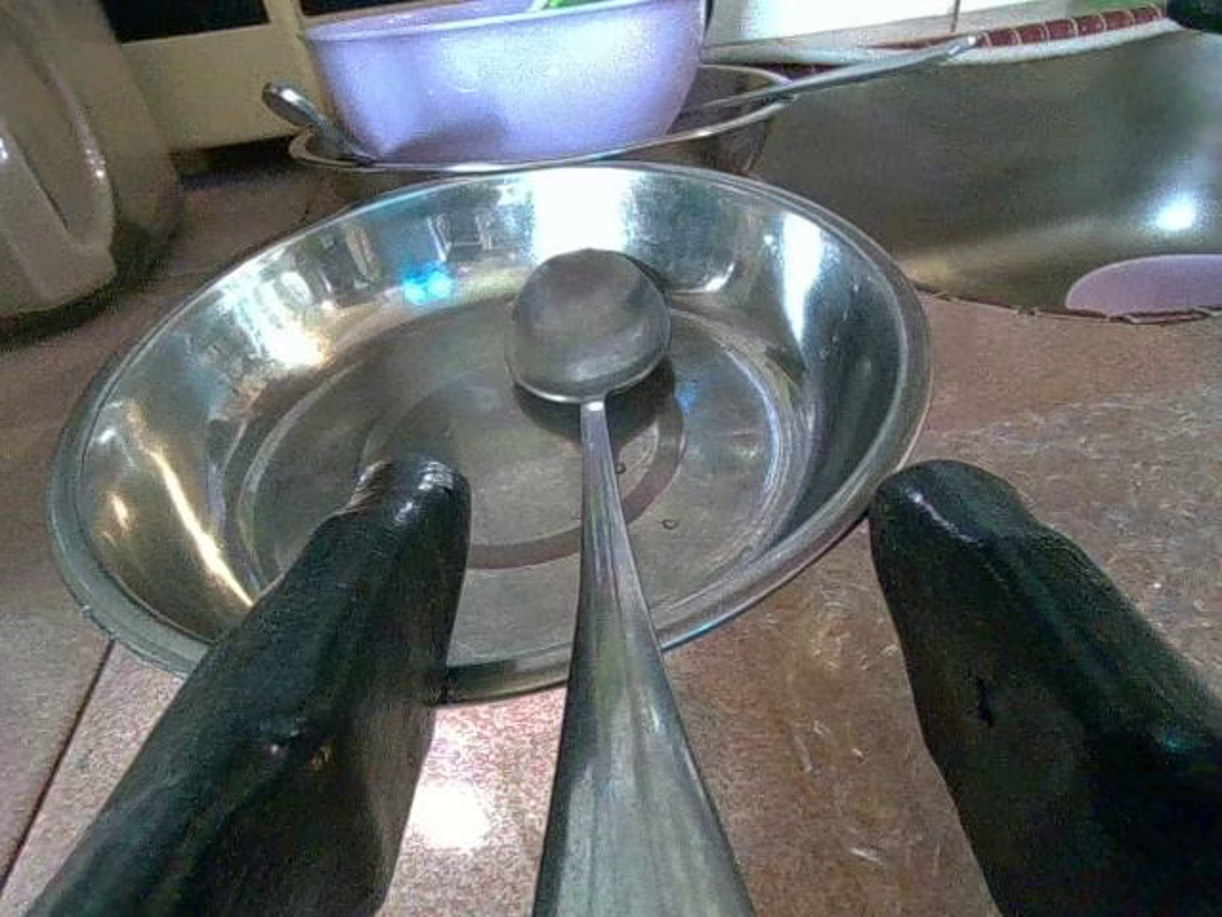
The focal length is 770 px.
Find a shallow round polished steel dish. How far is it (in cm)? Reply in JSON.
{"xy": [802, 363], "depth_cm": 17.0}
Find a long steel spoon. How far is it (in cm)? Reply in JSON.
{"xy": [590, 384], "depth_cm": 17.2}
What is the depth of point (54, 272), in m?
0.243
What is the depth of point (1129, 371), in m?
0.181
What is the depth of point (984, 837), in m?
0.073
